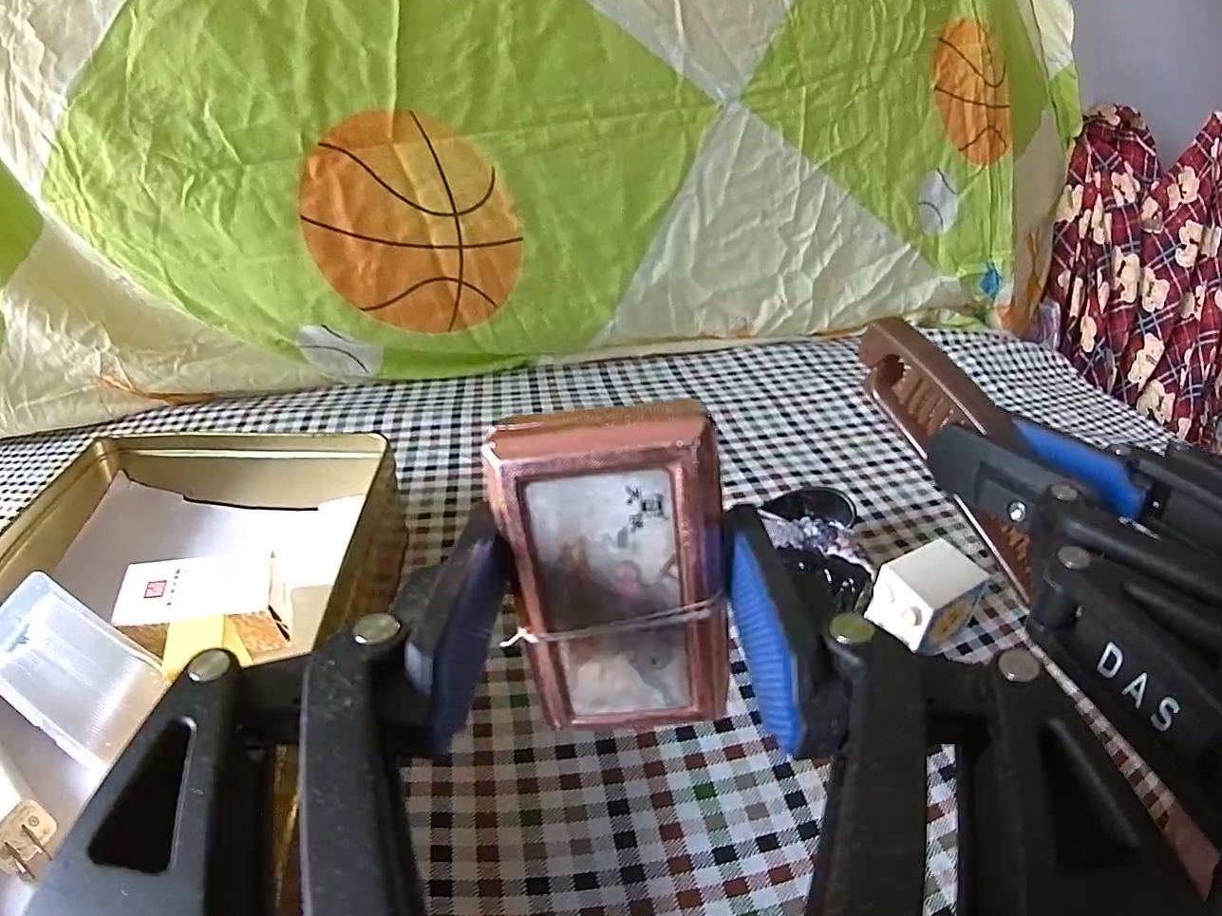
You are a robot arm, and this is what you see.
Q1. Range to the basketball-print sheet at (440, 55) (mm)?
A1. It's 330 mm away.

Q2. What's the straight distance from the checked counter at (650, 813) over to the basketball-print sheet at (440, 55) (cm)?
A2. approx 41.2 cm

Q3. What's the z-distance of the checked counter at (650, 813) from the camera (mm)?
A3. That's 139 mm.

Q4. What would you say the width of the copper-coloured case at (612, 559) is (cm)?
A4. Probably around 4.0 cm.

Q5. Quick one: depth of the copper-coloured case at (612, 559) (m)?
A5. Looks like 0.104 m.

